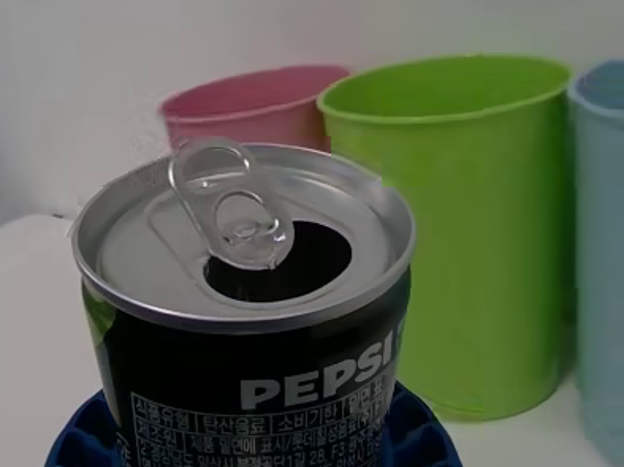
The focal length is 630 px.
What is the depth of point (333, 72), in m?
0.557
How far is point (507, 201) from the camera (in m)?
0.364
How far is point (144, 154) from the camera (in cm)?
79.7
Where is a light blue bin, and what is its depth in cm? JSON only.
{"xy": [610, 273], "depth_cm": 32.9}
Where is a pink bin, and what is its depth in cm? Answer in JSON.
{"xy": [298, 111], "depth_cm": 44.2}
